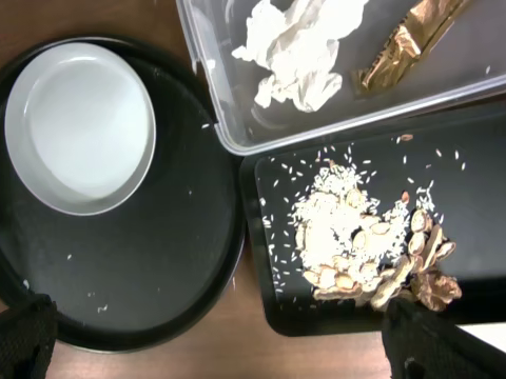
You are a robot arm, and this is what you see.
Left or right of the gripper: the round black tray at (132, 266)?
left
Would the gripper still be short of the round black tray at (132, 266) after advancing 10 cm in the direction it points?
yep
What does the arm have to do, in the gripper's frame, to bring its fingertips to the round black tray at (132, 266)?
10.2 cm to the left, 18.1 cm down, 25.7 cm forward
